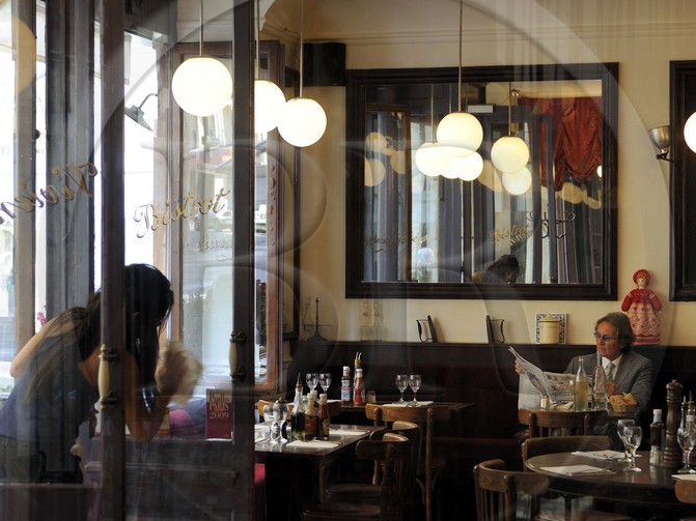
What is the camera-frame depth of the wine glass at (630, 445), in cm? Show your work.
Edges: (632, 420), (632, 468)
Real size across the view ≈ 19.2 cm
Apparent size = 468 - 420 = 48 px
Focal length ≈ 1570 px
Distance = focal length × real size / apparent size = 1570 × 19.2 / 48 = 628.0 cm
